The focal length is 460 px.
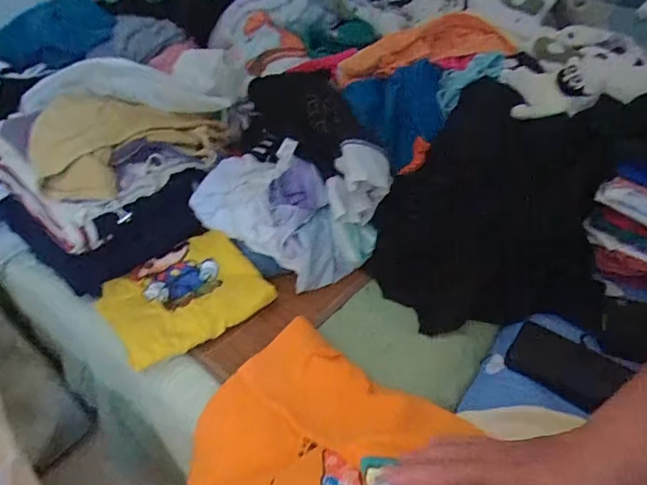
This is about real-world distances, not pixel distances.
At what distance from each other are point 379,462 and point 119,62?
673 millimetres

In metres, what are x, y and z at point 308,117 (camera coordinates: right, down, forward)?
(-0.024, -0.199, 0.720)

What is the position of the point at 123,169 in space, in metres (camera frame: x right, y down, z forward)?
(-0.287, -0.105, 0.653)

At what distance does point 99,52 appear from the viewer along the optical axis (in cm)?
109.8

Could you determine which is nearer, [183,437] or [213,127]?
[183,437]

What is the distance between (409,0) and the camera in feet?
4.353

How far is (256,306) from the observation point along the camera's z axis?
657mm

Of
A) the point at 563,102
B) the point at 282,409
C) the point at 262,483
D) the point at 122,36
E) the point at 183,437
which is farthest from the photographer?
the point at 122,36

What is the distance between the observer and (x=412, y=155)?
2.546 feet

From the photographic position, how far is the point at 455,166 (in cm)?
71.8

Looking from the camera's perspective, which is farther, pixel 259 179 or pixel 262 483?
pixel 259 179

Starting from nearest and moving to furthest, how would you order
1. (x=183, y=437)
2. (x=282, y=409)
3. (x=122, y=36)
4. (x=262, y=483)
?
(x=262, y=483) → (x=282, y=409) → (x=183, y=437) → (x=122, y=36)

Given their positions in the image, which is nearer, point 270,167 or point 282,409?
point 282,409

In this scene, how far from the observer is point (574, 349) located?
541mm

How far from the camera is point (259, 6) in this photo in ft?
4.056

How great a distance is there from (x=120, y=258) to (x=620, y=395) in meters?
0.682

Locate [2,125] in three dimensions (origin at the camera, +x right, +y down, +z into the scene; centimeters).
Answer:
(-48.8, -17.8, 69.2)

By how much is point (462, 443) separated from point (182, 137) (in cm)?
56.2

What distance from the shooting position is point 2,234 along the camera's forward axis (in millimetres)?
750

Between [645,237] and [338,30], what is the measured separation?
94.7 cm

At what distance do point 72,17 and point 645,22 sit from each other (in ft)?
5.314

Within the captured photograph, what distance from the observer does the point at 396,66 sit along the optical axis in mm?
814

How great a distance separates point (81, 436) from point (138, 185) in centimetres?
60.0
